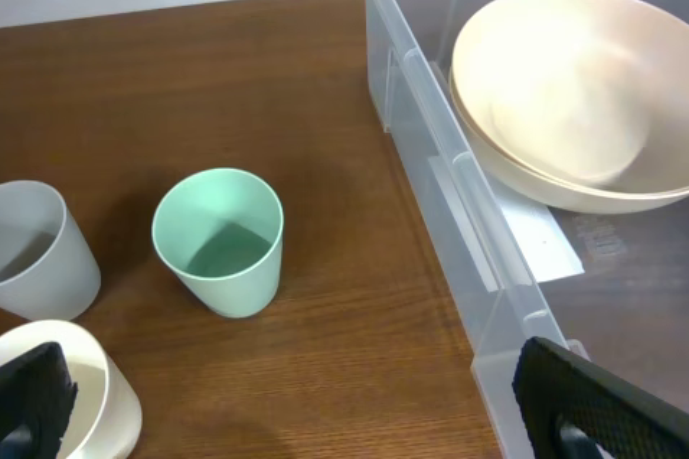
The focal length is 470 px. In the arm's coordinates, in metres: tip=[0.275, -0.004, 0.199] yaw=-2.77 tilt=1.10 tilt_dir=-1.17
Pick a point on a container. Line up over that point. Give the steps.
Container: pixel (653, 313)
Going straight down, the gripper lands: below the image
Gap right in the image ≈ 0.223 m
Gap up in the image ≈ 0.092 m
Image right, in the arm's axes = (cos(yaw), sin(yaw)) = (cos(-2.77), sin(-2.77)) = (-0.932, -0.363)
Image up, in the arm's axes = (-sin(yaw), cos(yaw)) = (0.363, -0.932)
Move = gap right · image right + gap up · image up = 0.223 · (-0.932, -0.363) + 0.092 · (0.363, -0.932) = (-0.174, -0.167) m
Target = tip + move = (0.275, -0.004) + (-0.174, -0.167) = (0.101, -0.171) m
Length of the move = √((-0.174)² + (-0.167)²) = 0.241 m
Lined up before moving (within 0.02 m)? 0.241 ≥ 0.02, so no
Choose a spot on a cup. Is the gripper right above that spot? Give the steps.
Cup: pixel (13, 257)
Going straight down, the gripper lands: below the image
Gap right in the image ≈ -0.213 m
Gap up in the image ≈ 0.132 m
Image right, in the arm's axes = (cos(yaw), sin(yaw)) = (cos(-2.77), sin(-2.77)) = (-0.932, -0.363)
Image up, in the arm's axes = (-sin(yaw), cos(yaw)) = (0.363, -0.932)
Move = gap right · image right + gap up · image up = -0.213 · (-0.932, -0.363) + 0.132 · (0.363, -0.932) = (0.246, -0.046) m
Target = tip + move = (0.275, -0.004) + (0.246, -0.046) = (0.521, -0.050) m
Length of the move = √(0.246² + (-0.046)²) = 0.250 m
Lined up (within 0.02 m)? 0.250 ≥ 0.02, so no
